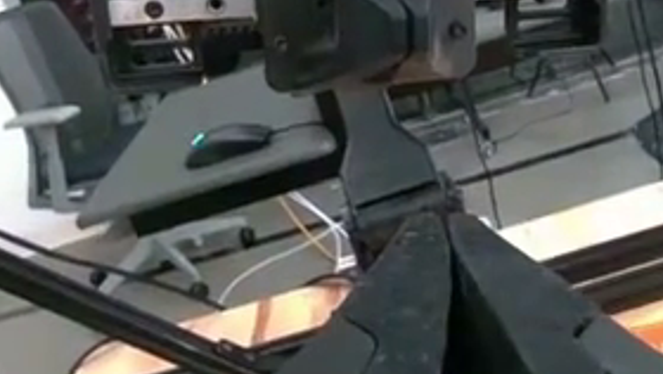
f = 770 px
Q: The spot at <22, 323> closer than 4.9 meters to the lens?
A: Yes.
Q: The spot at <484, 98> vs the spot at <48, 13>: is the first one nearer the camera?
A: No.
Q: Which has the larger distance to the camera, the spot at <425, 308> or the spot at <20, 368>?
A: spot at <20, 368>
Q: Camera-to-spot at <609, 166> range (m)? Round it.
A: 2.6
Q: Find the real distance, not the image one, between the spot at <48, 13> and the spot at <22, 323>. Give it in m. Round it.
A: 1.1
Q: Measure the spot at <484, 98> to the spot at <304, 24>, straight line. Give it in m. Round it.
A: 3.4
